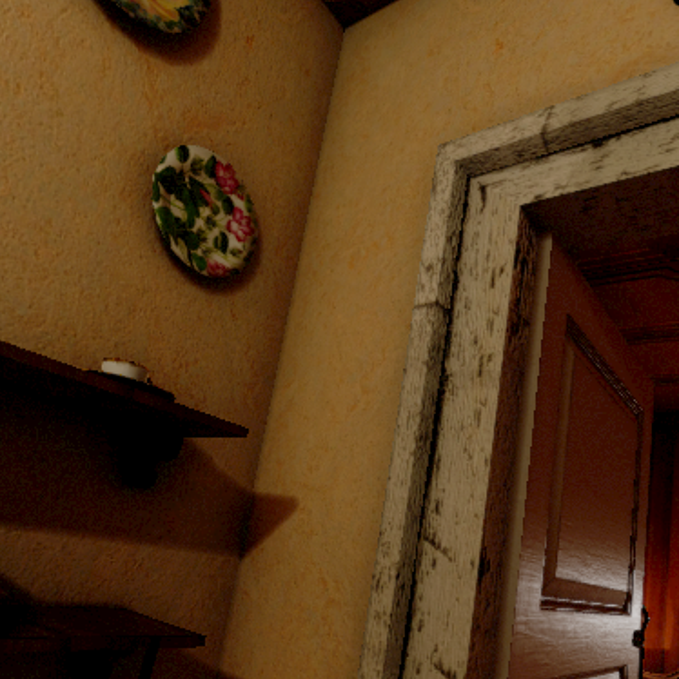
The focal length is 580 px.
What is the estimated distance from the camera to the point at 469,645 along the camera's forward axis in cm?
98

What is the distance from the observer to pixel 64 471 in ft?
3.72

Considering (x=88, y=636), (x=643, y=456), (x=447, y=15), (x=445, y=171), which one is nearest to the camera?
(x=88, y=636)

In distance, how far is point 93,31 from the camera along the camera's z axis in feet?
4.35

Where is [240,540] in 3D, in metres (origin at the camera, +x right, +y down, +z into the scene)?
(-0.25, 0.52, 1.44)

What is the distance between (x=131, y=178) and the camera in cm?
135

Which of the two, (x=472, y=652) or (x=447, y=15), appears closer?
(x=472, y=652)

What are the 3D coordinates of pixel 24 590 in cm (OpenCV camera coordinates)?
(-58, 47, 104)

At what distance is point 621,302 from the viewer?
3240 millimetres

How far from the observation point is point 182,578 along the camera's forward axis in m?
1.29

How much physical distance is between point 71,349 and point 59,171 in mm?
344

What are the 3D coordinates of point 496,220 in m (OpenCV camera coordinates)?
(0.35, -0.25, 1.32)

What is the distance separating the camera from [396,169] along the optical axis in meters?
1.60

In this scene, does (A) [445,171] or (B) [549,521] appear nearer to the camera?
(B) [549,521]

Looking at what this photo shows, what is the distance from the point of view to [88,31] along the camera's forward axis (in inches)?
51.9

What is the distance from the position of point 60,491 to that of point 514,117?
4.16 ft

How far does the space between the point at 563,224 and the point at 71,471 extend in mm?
1165

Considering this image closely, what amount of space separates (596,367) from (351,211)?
0.82 meters

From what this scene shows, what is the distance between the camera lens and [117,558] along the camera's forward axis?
1186 millimetres

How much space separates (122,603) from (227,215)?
0.94 metres

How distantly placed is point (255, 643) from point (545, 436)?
0.83 metres

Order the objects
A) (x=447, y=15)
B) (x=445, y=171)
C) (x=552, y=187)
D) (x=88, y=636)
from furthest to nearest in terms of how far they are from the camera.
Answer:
(x=447, y=15)
(x=445, y=171)
(x=552, y=187)
(x=88, y=636)
